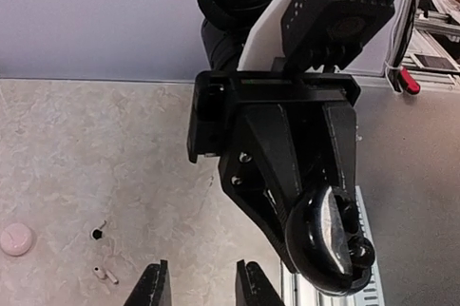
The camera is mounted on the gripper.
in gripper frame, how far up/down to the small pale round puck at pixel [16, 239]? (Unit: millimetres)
239 down

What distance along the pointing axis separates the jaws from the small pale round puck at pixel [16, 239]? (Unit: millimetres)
207

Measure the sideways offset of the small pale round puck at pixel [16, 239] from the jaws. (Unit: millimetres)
244 to the left

